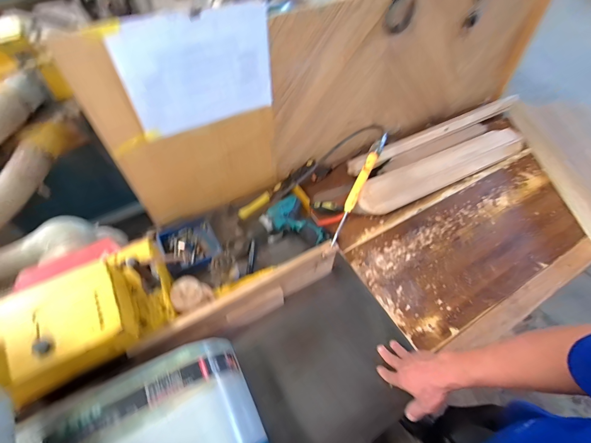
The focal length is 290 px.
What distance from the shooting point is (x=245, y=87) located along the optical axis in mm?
656

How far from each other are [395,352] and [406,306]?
133mm

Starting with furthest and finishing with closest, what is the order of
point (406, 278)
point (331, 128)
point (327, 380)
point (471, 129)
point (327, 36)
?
point (471, 129), point (331, 128), point (406, 278), point (327, 36), point (327, 380)

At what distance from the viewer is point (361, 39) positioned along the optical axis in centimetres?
77.1

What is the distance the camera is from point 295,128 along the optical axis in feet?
2.786

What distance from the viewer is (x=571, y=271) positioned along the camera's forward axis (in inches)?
33.23

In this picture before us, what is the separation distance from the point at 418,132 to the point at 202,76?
2.908ft

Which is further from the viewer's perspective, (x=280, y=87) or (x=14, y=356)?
(x=280, y=87)

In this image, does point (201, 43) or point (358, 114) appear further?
point (358, 114)

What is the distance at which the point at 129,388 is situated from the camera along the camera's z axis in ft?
1.576

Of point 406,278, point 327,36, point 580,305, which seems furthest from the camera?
point 580,305

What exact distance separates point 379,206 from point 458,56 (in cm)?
61.7

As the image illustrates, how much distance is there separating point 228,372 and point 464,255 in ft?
2.332

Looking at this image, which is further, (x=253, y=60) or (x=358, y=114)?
(x=358, y=114)

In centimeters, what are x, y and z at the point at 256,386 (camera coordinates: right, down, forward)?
(-8.2, 34.4, 60.7)

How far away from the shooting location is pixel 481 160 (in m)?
1.105

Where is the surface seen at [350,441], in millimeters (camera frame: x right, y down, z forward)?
(109, 434, 575)

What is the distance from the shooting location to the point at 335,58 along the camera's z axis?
76.9 cm

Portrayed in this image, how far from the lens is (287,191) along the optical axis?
0.894 metres

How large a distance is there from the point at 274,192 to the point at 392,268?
0.399m

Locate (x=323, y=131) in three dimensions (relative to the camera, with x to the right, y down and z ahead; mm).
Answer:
(90, -288, 926)

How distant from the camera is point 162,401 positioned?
18.57 inches

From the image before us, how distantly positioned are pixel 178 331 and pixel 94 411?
0.531ft
